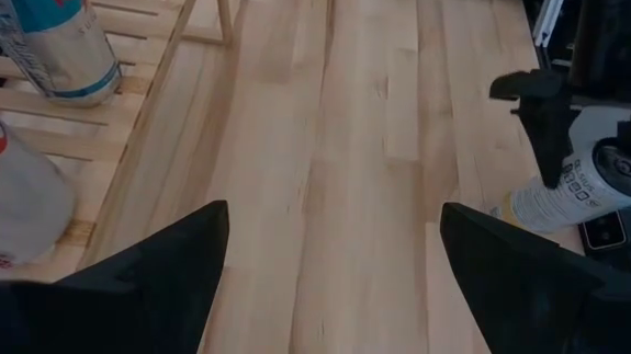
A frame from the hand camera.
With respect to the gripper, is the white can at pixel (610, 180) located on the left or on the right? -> right
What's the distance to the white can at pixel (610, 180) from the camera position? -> 285 millimetres
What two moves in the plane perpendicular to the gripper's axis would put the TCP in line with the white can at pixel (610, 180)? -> right 232 millimetres and down 57 millimetres
